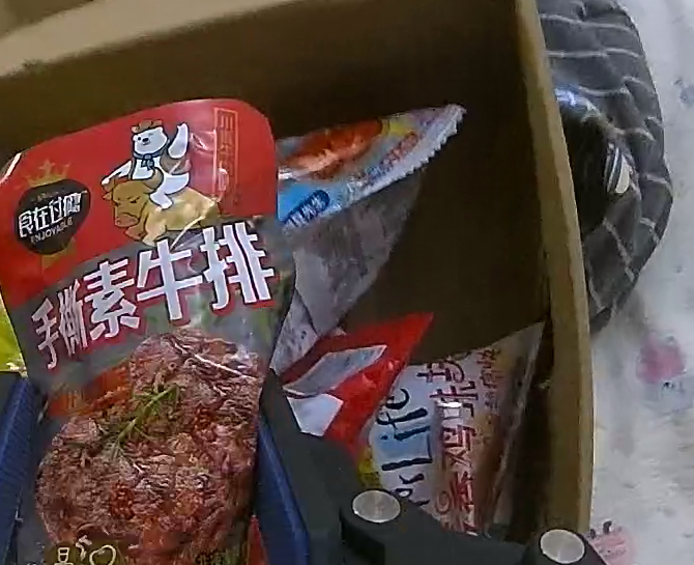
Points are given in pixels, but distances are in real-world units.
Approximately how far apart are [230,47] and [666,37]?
0.227 metres

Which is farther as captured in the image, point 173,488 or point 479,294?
point 479,294

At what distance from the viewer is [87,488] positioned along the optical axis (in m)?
0.094

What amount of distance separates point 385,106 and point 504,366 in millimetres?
93

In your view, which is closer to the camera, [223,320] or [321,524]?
[321,524]

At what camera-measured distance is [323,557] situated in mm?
78

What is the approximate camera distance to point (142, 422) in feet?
0.321

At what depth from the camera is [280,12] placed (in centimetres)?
16.8

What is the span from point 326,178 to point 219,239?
74 mm

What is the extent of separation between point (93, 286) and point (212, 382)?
0.027 meters

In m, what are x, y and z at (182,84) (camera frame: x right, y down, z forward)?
(-0.052, -0.065, 0.197)

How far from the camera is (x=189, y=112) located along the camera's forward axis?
117 mm

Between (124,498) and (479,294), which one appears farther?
(479,294)

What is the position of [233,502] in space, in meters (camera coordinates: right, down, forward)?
(-0.017, 0.036, 0.098)

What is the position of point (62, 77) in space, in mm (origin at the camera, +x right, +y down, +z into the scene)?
(-91, -68, 187)

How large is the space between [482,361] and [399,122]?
7.6 centimetres

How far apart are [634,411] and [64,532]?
0.206 meters

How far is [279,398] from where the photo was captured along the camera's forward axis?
108 mm

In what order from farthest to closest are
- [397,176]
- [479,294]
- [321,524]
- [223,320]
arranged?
[479,294]
[397,176]
[223,320]
[321,524]

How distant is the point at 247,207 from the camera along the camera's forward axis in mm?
116

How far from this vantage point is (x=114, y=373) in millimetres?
101

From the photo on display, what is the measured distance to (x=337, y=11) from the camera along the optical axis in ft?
0.550

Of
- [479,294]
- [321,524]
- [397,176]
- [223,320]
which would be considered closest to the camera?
[321,524]
